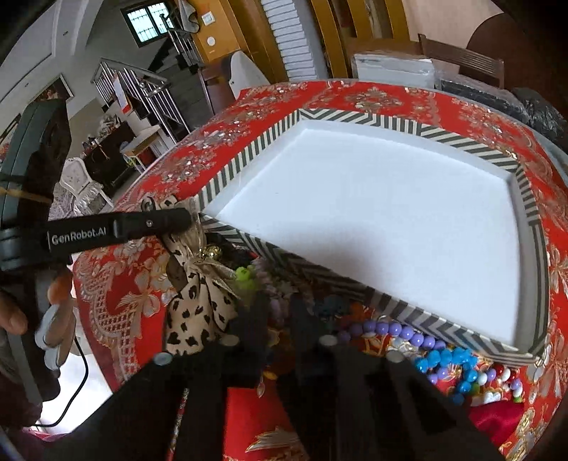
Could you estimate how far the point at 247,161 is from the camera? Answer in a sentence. It's about 25.1 centimeters away.
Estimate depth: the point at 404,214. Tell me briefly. 17.0 centimeters from the camera.
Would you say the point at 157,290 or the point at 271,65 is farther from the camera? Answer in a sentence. It would be the point at 271,65.
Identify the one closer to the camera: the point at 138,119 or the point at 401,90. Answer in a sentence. It's the point at 401,90.
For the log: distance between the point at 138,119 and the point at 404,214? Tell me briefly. Just about 327.9 centimeters.
